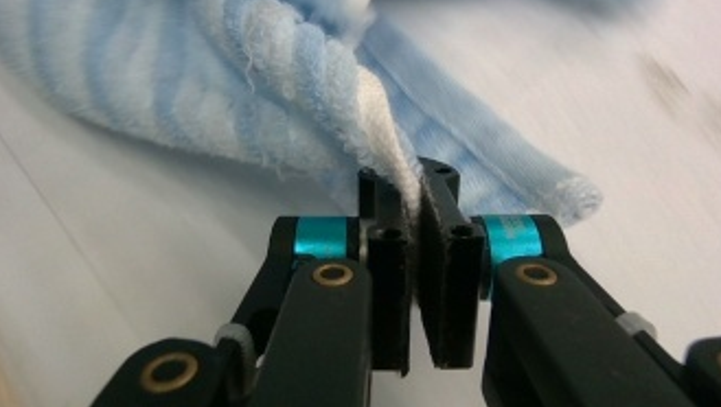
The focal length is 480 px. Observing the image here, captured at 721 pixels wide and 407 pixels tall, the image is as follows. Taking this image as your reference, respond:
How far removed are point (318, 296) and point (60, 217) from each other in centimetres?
9.8

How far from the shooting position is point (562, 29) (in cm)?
18.6

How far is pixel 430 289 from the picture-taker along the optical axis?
85 mm

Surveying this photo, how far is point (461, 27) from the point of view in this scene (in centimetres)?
18.3

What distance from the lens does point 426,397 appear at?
113 mm

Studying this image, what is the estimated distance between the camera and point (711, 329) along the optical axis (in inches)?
5.06

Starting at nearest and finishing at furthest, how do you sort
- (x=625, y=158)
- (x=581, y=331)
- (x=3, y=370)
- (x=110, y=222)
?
1. (x=581, y=331)
2. (x=3, y=370)
3. (x=110, y=222)
4. (x=625, y=158)

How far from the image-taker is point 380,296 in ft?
0.260

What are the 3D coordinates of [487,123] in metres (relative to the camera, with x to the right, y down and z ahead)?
(0.037, -0.023, 0.137)

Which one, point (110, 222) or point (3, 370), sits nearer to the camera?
point (3, 370)

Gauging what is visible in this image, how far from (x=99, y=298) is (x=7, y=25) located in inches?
3.81

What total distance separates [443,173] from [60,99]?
0.361ft

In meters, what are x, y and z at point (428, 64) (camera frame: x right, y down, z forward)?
(0.022, -0.045, 0.151)

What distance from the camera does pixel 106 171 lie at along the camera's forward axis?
0.442 feet

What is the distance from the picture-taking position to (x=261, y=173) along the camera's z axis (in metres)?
0.121

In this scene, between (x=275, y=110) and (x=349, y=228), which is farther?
(x=275, y=110)

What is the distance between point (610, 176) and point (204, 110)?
124 millimetres

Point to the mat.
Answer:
(110, 237)
